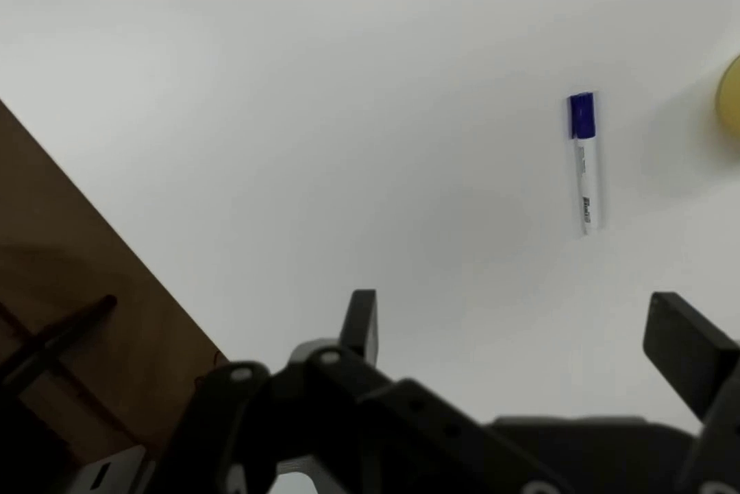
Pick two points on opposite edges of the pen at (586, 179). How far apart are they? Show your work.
Real size ≈ 12.8 cm
Endpoints: (580, 93), (591, 230)
Apparent size = √((591 - 580)² + (230 - 93)²) = 137 px
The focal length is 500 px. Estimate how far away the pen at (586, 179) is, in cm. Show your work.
Depth = focal length · real size / apparent size = 500 · 12.8 / 137 = 46.7 cm
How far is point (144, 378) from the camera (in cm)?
146.4
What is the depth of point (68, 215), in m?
1.260
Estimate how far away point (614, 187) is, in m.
0.475
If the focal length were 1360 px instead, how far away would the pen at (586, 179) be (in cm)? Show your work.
Depth = focal length · real size / apparent size = 1360 · 12.8 / 137 = 127.1 cm
